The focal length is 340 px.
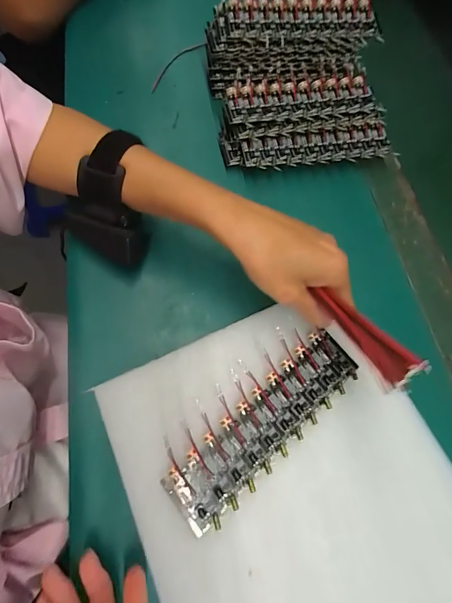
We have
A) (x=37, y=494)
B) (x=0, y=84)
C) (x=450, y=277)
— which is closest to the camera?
(x=0, y=84)

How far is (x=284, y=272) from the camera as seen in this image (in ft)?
0.724

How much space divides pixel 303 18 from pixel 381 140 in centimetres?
15.1

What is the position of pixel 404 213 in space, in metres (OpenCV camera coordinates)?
(0.182, -0.095, 0.352)

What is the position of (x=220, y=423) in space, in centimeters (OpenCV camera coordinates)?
(-0.6, 8.4, 25.7)

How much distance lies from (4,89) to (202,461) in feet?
0.944

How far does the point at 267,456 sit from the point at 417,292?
201 millimetres

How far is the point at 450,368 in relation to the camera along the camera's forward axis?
31.2cm

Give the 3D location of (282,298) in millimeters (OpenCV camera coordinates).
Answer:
(37, -5, 233)

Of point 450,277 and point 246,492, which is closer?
point 246,492

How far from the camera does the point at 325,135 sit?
1.106 ft

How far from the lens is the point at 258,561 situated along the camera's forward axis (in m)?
0.247

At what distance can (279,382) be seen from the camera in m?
0.272

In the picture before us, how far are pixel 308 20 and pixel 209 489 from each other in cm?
43.4

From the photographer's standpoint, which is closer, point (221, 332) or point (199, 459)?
point (199, 459)

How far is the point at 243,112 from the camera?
1.028ft

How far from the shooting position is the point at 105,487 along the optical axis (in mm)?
245

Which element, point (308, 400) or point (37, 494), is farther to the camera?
point (37, 494)

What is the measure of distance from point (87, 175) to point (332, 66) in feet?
1.012

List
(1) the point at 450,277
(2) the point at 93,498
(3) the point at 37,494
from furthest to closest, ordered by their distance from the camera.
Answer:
(1) the point at 450,277 > (3) the point at 37,494 > (2) the point at 93,498

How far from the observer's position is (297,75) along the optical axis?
35.8cm

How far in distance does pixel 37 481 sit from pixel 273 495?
21.0 centimetres

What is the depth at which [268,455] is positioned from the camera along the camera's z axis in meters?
0.260
